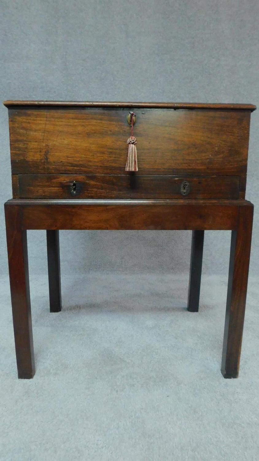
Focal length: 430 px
**Question:** the depth at the wooden stand seen at (128, 221)? Report lengths in metres. Number only.
**Answer:** 1.118

**Question:** Along the viewing direction, how far away is the stand top rail seen at (121, 202)? Report lengths in metres. Number only.
**Answer:** 1.106

**Question:** Tell me how far into the scene the red and cream tassel seen at (132, 150) sits, measured from the camera. Report lengths in metres. Number only.
**Answer:** 1.061

**Question:** camera to the square tapered leg seen at (20, 292) distance pls
Report lengths in metres. Number only.
**Answer:** 1.131

**Question:** Of the two, pixel (78, 133) and pixel (73, 326), which is closest to the camera?
**Answer:** pixel (78, 133)

**Question:** Need depth of pixel (241, 116) from the camera. Report lengths in metres. Number only.
**Answer:** 1.085

